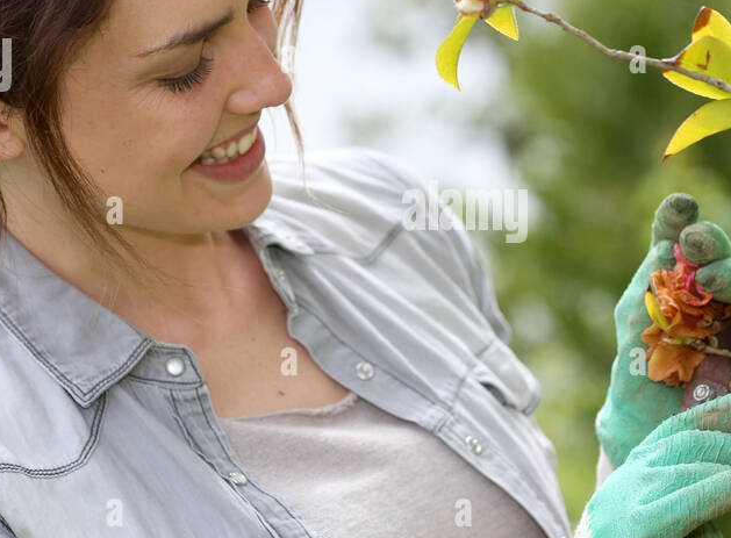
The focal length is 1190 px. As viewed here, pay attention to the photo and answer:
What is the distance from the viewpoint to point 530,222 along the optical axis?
9.11 ft

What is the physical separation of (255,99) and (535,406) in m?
0.57

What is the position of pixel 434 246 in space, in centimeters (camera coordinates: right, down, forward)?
(9, -3, 151)

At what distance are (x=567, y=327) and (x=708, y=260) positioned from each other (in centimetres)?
177

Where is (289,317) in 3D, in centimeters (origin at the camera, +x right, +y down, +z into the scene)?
(-8, 5, 133)

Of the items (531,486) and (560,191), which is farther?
(560,191)

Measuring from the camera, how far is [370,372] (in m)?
1.30

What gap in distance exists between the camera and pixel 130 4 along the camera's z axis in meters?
1.09

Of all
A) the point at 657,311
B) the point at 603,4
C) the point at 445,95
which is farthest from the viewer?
the point at 445,95

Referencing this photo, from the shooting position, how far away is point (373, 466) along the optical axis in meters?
1.23

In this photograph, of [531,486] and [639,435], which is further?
[531,486]

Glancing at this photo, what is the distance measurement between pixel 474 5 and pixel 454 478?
2.09 feet

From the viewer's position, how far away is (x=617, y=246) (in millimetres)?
2538

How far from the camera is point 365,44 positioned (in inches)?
174

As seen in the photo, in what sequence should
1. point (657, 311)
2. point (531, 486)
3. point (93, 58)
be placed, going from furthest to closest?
point (531, 486), point (93, 58), point (657, 311)

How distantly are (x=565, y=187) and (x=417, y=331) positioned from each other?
1.37 metres

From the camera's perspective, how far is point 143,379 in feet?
3.87

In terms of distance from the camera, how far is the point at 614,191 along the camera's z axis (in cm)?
263

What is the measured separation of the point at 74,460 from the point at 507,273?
1790 mm

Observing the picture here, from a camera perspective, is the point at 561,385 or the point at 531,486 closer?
the point at 531,486

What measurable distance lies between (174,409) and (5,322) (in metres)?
0.18

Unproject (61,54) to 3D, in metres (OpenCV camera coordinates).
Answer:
(-0.27, -0.19, 1.09)

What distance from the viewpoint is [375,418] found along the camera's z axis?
1290mm
